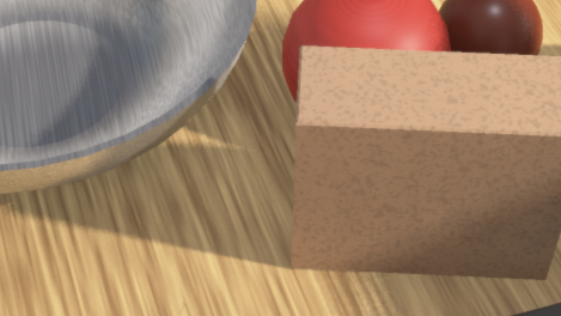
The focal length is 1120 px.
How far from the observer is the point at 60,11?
475 mm

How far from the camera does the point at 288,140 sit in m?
0.432

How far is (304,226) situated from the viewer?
0.372 metres

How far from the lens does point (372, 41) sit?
1.282 feet

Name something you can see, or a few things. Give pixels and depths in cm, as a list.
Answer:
- ball [492,19]: 42.2 cm

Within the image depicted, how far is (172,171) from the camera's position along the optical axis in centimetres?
42.0

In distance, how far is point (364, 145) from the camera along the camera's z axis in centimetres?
34.2
